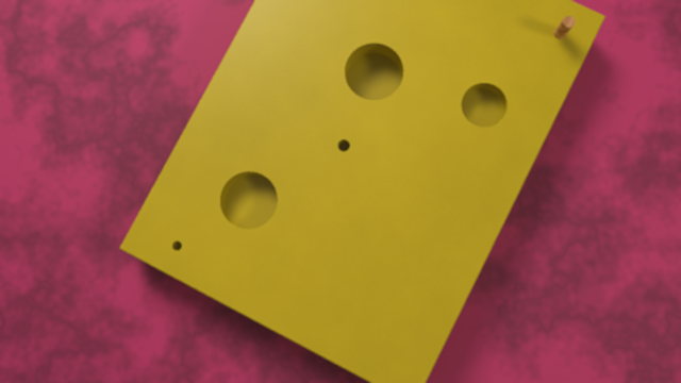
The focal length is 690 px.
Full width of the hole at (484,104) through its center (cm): 2.0
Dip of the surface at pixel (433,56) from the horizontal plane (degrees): 0
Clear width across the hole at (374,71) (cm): 2.7
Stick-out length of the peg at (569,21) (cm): 1.5
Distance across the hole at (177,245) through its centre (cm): 0.4
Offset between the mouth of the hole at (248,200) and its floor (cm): 1.0
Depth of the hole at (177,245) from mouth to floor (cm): 0.5
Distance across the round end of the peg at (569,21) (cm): 0.5
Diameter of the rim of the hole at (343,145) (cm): 0.5
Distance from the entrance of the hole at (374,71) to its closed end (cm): 1.5
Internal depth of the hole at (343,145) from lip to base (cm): 0.7
